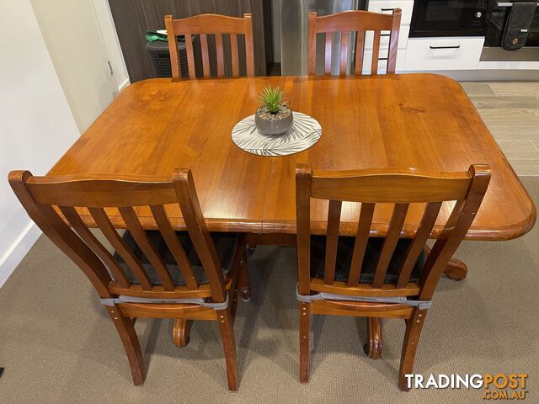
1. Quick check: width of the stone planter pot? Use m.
~0.14 m.
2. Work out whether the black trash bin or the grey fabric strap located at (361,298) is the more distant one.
The black trash bin.
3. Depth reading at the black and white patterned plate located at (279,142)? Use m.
~1.85 m.
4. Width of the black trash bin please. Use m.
~0.31 m.
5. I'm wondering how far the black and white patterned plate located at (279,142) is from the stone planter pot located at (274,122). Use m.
~0.07 m.
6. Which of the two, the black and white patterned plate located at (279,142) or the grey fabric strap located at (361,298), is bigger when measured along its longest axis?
The grey fabric strap.
